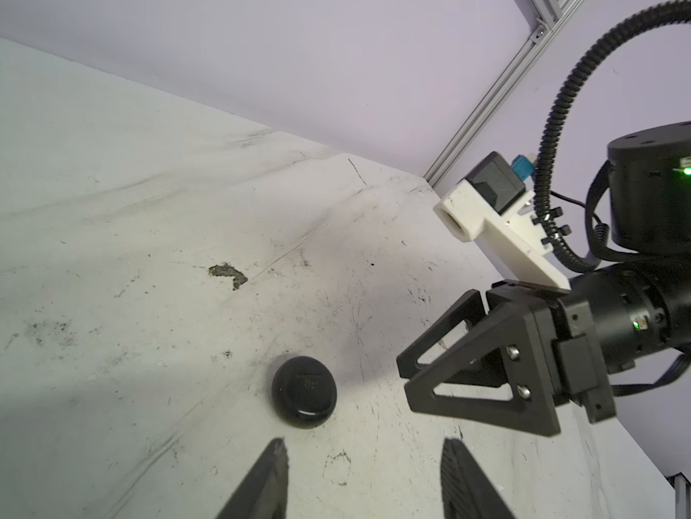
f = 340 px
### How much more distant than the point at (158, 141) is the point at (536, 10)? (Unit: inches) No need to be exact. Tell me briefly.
11 in more distance.

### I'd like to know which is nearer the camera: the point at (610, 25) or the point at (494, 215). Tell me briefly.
The point at (494, 215) sits closer.

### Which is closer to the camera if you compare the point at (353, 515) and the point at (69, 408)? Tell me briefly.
That's the point at (69, 408).

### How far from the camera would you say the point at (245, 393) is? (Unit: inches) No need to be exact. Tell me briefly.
Maybe 10 in.

